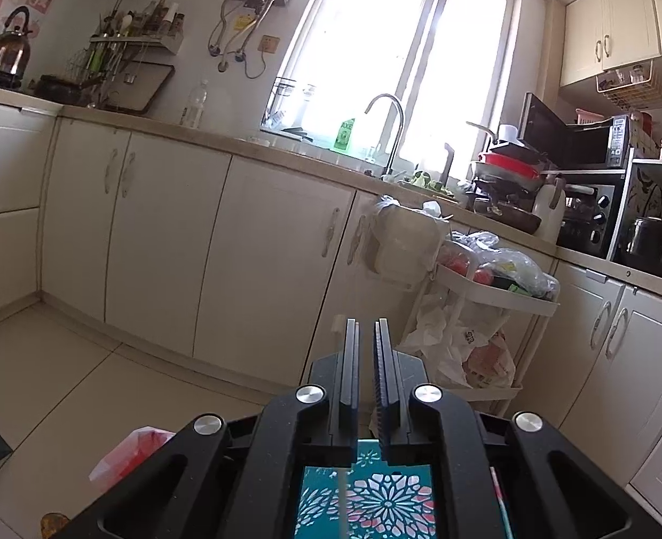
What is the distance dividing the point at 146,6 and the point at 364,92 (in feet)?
4.281

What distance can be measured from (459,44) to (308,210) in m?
1.367

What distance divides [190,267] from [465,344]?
2.671 ft

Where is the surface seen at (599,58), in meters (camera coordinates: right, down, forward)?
(1.242, -0.977, 0.899)

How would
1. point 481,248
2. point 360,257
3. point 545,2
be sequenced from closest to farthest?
1. point 481,248
2. point 360,257
3. point 545,2

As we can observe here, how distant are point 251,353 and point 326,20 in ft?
5.174

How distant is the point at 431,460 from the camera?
0.065m

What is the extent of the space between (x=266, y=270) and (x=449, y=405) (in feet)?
2.999

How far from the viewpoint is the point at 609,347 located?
0.650 metres

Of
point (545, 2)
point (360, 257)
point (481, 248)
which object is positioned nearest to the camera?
point (481, 248)

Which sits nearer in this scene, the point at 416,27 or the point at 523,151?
the point at 523,151

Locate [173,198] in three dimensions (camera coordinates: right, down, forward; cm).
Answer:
(-47.8, -20.5, 89.6)

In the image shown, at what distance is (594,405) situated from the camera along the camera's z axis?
64.1 cm

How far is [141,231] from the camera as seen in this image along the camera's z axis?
36.06 inches

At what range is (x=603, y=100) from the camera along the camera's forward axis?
1.047 m

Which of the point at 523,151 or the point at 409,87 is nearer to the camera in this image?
the point at 523,151

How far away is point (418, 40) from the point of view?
4.492ft

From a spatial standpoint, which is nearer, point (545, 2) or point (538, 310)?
point (538, 310)

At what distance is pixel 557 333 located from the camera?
2.898ft

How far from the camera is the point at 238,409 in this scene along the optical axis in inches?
38.22

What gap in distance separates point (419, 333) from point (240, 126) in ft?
3.792

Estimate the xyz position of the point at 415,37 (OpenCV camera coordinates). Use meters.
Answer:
(0.420, -1.211, 1.366)

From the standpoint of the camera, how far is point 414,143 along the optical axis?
1490mm
